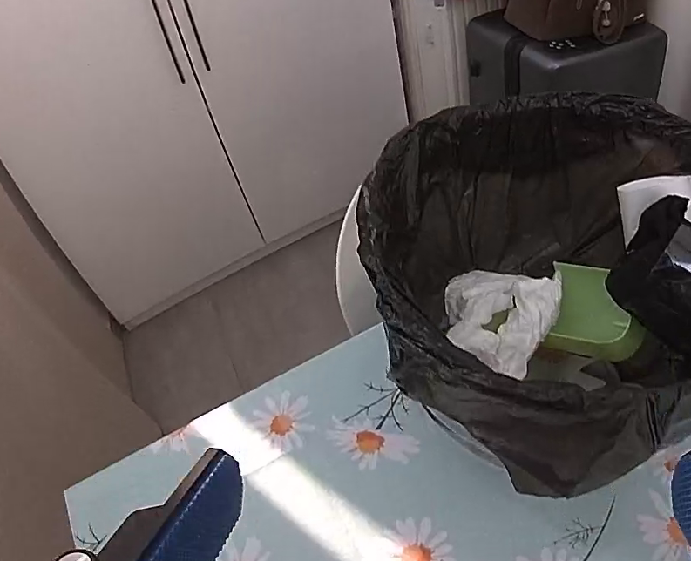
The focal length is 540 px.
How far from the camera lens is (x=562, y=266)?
0.35m

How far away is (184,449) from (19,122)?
958 mm

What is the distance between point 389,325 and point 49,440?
79.3 centimetres

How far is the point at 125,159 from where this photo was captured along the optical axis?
1193mm

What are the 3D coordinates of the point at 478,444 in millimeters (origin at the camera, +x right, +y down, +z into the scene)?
(69, 88, 271)

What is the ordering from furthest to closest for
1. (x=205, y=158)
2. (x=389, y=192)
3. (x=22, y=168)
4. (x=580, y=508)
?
(x=205, y=158) > (x=22, y=168) > (x=580, y=508) > (x=389, y=192)

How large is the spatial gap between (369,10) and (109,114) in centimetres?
65.4

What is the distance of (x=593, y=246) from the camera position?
408mm

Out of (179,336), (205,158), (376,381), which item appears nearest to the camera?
(376,381)

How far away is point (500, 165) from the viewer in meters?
0.38

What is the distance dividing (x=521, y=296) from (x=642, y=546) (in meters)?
0.20

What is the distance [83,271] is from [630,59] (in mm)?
1407

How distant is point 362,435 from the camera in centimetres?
40.7

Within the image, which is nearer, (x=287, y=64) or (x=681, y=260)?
(x=681, y=260)

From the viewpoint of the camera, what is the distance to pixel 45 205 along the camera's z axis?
1.16 metres

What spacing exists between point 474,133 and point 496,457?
0.705ft

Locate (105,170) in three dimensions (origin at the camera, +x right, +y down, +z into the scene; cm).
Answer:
(-58.7, -26.2, 118.4)

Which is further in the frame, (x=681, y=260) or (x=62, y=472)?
(x=62, y=472)

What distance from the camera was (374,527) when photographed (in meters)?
0.36

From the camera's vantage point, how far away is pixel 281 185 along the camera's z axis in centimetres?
144.6

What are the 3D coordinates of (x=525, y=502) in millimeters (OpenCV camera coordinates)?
(123, 158, 343)

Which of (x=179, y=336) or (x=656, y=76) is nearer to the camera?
(x=656, y=76)

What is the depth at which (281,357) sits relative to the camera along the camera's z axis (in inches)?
53.75
